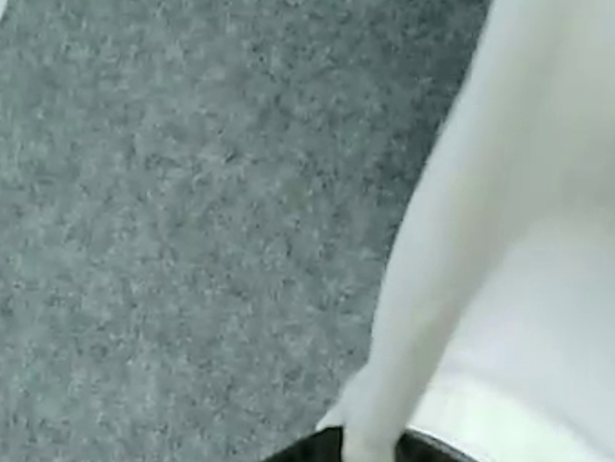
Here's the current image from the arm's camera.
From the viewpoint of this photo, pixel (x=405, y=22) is two hundred twenty-six millimetres away.
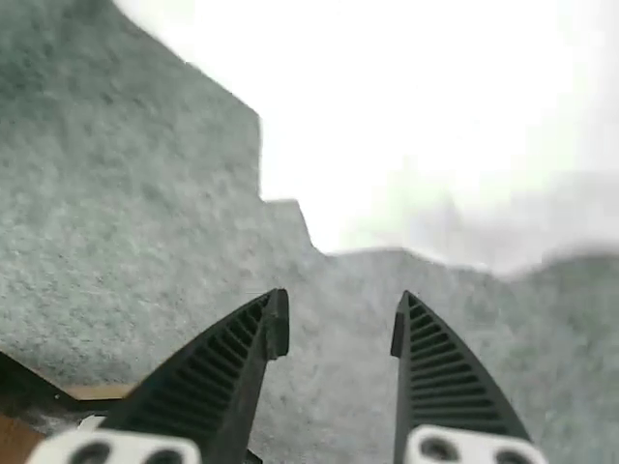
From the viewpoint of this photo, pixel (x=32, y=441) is two hundred fifty-three millimetres away.
